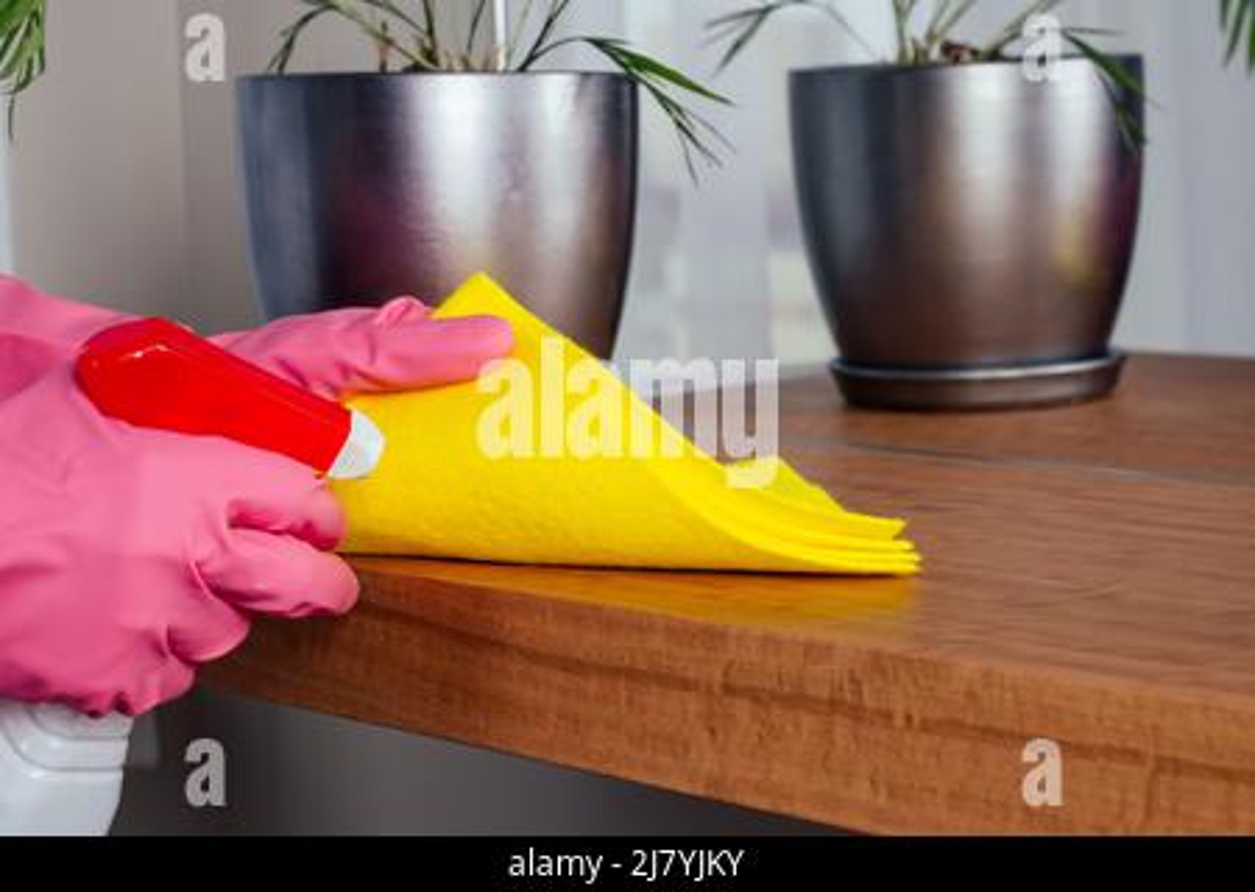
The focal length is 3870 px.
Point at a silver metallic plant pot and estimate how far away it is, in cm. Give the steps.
Position in the image: (442, 190)
Opposite edges: (244, 179), (634, 202)
Size in the image = √((634 - 244)² + (202 - 179)²) = 391 px
Real size ≈ 15.6 cm
Distance = focal length · real size / size in the image = 3870 · 15.6 / 391 = 154.4 cm
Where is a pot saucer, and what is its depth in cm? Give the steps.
Position in the image: (980, 386)
Opposite edges: (843, 391), (1119, 380)
Size in the image = √((1119 - 843)² + (391 - 380)²) = 276 px
Real size ≈ 11.9 cm
Distance = focal length · real size / size in the image = 3870 · 11.9 / 276 = 166.9 cm
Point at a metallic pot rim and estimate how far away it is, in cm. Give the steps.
Position in the image: (436, 76)
Opposite edges: (238, 79), (626, 76)
Size in the image = √((626 - 238)² + (79 - 76)²) = 388 px
Real size ≈ 15.4 cm
Distance = focal length · real size / size in the image = 3870 · 15.4 / 388 = 153.6 cm
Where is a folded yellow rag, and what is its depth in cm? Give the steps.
Position in the image: (587, 478)
Opposite edges: (358, 405), (916, 556)
Size in the image = √((916 - 358)² + (556 - 405)²) = 578 px
Real size ≈ 19.4 cm
Distance = focal length · real size / size in the image = 3870 · 19.4 / 578 = 129.9 cm
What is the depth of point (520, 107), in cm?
154.0
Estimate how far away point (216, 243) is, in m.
1.82
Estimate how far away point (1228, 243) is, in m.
2.10
